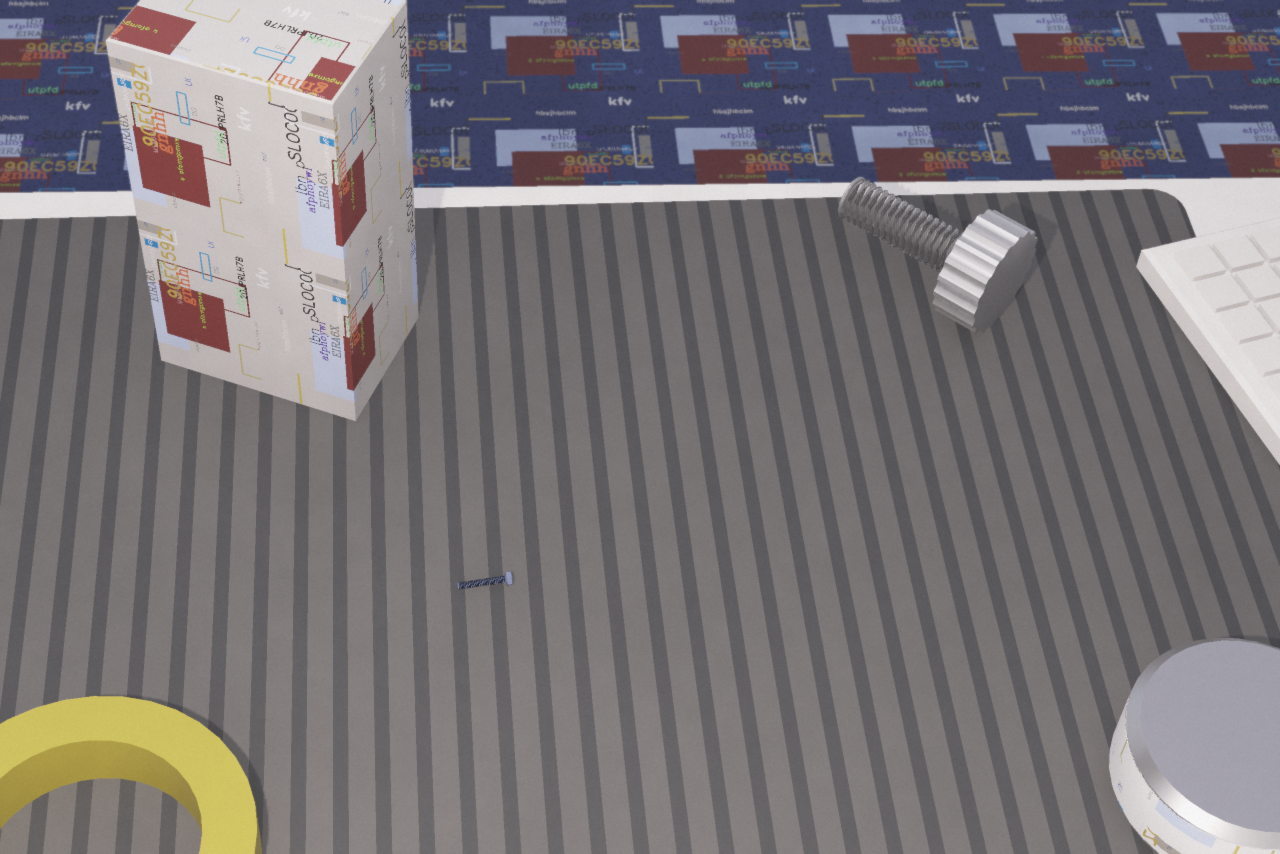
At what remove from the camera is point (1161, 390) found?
868 mm

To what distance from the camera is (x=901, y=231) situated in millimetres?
882

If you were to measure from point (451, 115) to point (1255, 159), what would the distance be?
2.644ft

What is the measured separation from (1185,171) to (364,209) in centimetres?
148.0

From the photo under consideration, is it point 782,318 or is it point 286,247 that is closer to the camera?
point 286,247

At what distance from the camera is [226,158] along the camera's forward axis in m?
0.748

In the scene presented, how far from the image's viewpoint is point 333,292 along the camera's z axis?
30.74 inches

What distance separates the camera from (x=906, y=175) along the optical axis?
2.067 m

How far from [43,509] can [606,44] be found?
1455mm

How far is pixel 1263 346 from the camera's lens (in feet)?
2.835

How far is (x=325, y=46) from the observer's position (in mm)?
729

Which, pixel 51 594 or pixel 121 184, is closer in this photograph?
pixel 51 594

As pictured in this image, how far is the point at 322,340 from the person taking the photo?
804 mm

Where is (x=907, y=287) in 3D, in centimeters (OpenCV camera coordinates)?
(11.4, -6.0, 90.0)

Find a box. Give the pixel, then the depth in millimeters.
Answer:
(273, 188), 751 millimeters

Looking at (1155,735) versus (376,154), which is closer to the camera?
(1155,735)

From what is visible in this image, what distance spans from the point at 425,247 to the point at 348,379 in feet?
0.345

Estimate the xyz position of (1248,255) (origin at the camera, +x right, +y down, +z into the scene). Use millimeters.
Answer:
(260, -73, 899)
